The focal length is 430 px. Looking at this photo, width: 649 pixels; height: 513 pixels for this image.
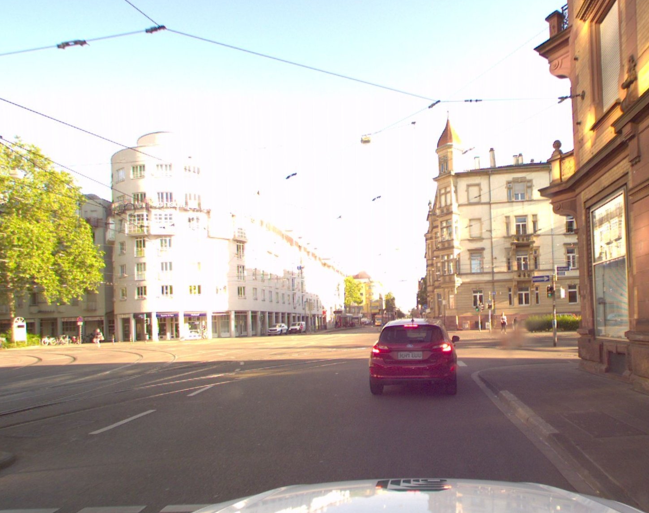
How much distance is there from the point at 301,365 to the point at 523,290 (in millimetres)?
38232

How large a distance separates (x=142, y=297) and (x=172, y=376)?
5253 centimetres

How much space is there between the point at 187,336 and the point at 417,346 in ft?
178

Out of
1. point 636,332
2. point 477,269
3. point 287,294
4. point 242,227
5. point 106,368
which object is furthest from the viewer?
point 287,294

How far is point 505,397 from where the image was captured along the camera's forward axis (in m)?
6.86

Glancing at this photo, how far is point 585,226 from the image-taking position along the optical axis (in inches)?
382

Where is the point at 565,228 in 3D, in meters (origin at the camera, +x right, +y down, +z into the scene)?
(26.54, -3.29, 44.47)

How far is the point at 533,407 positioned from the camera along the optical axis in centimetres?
590

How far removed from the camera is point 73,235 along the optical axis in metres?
55.4

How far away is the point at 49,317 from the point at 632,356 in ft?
240

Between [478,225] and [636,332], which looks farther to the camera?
[478,225]

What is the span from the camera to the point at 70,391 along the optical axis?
37.0 feet

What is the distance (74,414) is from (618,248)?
1080 centimetres

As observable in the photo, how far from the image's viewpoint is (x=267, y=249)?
68354mm

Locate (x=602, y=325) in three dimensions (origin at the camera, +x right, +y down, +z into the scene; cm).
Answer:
(659, 156, 916)

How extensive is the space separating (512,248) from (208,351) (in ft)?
111

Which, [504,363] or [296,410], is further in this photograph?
[504,363]

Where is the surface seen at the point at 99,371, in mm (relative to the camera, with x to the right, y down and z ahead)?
(-7672, 4096, 16629)

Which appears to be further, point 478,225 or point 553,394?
point 478,225

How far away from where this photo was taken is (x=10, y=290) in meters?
55.1

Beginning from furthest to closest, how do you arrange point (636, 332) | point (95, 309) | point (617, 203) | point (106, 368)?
point (95, 309) > point (106, 368) > point (617, 203) > point (636, 332)

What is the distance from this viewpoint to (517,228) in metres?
51.3

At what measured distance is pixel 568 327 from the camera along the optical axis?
33034 millimetres
